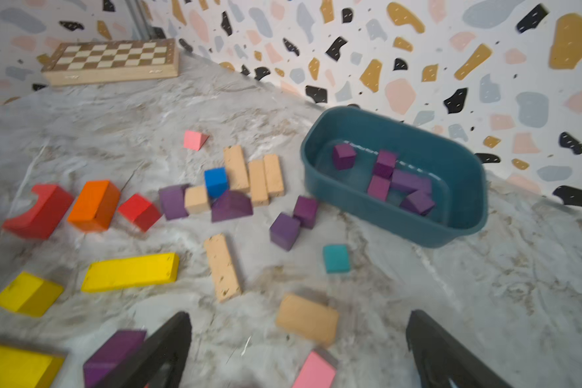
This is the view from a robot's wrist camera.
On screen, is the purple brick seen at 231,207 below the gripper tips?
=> no
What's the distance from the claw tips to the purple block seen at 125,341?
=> 22 centimeters
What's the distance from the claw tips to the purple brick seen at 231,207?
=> 22 centimeters
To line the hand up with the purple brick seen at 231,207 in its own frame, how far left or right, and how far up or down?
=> left 9 centimeters / down 6 centimeters
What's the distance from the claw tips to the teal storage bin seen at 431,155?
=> 36 centimeters
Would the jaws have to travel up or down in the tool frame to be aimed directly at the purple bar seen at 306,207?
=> down
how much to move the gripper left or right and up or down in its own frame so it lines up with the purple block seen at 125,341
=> left 17 centimeters / down 12 centimeters
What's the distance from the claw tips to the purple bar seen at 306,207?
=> 21 centimeters
